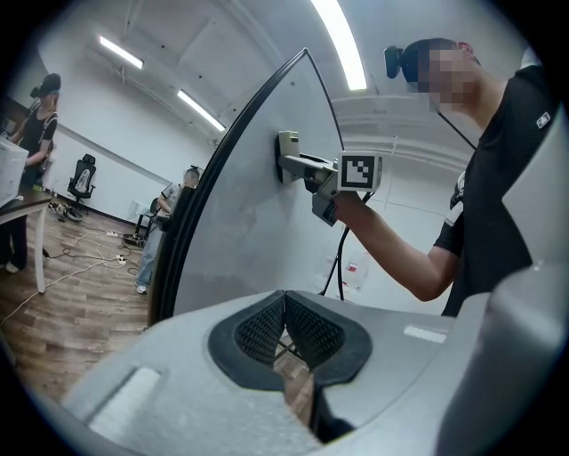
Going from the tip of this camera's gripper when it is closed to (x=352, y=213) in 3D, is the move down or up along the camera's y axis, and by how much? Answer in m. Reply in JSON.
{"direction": "up", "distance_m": 0.079}

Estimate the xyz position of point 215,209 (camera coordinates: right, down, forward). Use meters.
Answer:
(-0.125, -0.030, 0.225)

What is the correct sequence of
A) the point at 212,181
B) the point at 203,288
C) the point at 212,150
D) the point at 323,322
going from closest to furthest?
the point at 323,322 → the point at 212,181 → the point at 203,288 → the point at 212,150

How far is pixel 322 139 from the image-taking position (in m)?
0.489

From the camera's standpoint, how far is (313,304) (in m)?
0.084

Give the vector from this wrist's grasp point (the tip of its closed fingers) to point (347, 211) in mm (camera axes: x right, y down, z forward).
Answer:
(113, -82, 137)

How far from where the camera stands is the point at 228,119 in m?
2.630

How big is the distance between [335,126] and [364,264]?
1.749m

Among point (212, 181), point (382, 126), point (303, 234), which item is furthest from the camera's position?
point (382, 126)

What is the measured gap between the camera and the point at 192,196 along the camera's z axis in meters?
0.182

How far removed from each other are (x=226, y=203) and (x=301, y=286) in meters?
0.601

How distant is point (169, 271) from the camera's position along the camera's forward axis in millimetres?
170

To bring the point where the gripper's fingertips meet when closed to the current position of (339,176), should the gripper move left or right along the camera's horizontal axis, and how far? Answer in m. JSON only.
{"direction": "right", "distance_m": 0.081}

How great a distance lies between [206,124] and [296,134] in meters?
3.736

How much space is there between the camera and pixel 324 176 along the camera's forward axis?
0.228 m

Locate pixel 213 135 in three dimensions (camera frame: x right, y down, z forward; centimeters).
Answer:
(-184.3, -235.2, 285.7)

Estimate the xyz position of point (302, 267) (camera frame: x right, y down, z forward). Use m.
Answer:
(0.085, 0.196, 0.619)

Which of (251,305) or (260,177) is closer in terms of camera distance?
(251,305)

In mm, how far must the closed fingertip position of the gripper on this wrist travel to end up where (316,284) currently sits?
901

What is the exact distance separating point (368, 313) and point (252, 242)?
11.27 inches

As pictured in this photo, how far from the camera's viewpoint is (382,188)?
191.2 cm

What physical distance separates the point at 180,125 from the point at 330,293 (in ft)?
14.969

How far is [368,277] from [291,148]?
6.485 ft

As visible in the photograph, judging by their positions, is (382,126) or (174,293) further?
(382,126)

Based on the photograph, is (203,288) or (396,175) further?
(396,175)

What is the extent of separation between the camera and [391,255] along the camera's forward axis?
21.5cm

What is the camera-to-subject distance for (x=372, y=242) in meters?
0.231
